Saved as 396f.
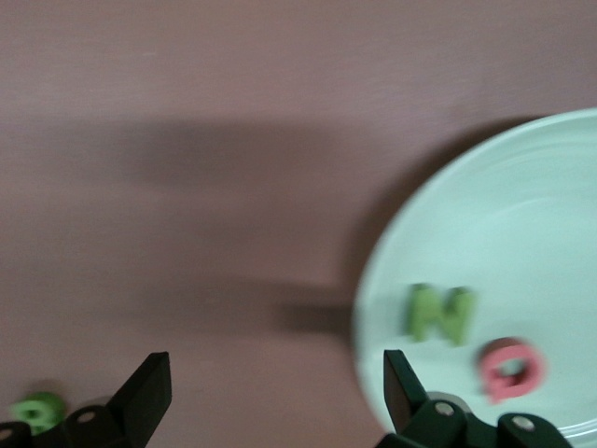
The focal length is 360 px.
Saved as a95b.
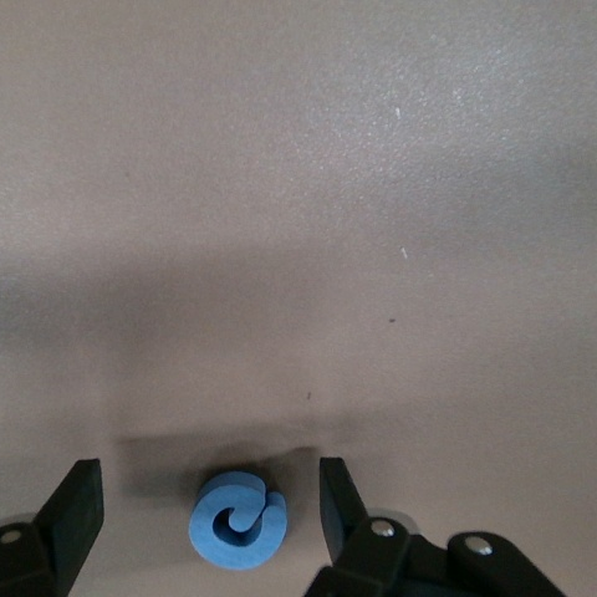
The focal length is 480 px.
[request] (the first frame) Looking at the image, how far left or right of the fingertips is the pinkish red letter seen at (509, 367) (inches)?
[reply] Right by 4.9 inches
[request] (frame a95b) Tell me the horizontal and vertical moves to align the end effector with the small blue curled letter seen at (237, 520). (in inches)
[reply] Right by 0.4 inches, down by 0.4 inches
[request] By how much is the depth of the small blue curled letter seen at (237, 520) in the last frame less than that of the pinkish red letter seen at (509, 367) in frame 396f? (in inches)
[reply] 1.6 inches
